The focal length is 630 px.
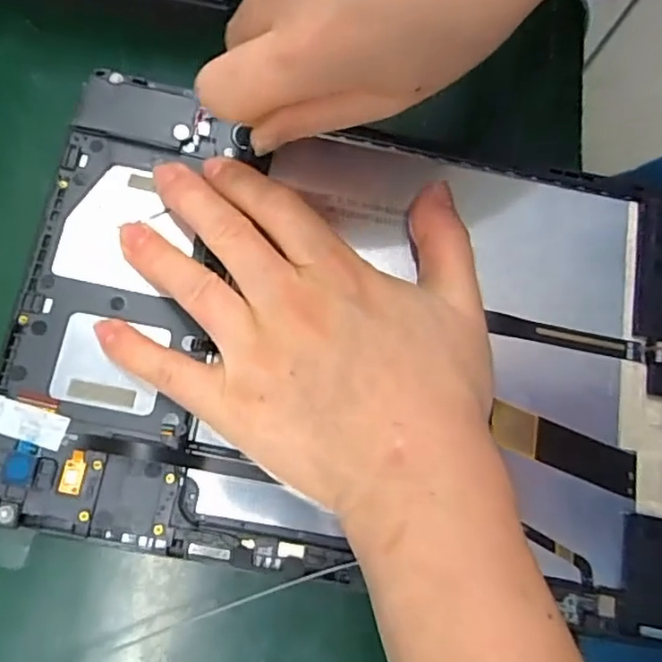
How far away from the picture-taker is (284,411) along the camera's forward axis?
173 mm

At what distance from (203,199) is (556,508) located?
0.479 ft

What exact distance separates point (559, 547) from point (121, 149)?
190 millimetres

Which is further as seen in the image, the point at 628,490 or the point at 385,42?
the point at 628,490

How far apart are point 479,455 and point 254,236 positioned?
0.089 meters

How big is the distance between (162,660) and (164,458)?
67mm

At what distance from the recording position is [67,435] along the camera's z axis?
18.1cm

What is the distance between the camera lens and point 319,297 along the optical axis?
7.15 inches

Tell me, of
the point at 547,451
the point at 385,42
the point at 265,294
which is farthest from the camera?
the point at 547,451

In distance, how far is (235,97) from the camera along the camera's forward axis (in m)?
0.168

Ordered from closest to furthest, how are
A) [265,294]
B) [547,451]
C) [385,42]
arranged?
1. [385,42]
2. [265,294]
3. [547,451]

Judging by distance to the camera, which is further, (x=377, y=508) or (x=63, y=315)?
(x=63, y=315)

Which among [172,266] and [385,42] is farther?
[172,266]

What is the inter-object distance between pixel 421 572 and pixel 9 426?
12.3 centimetres

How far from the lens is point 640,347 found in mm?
214

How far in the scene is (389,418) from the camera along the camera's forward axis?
0.168 meters

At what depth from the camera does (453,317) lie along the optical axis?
187 mm

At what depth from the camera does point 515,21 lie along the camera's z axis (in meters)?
0.171

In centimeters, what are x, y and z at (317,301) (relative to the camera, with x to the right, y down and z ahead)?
(-0.4, -0.8, 18.1)

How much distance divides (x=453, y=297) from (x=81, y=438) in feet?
0.389

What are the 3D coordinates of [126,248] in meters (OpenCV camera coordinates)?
(-0.065, -0.026, 0.195)

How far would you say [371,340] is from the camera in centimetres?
17.8

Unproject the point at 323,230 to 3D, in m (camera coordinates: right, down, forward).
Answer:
(-0.002, -0.030, 0.187)
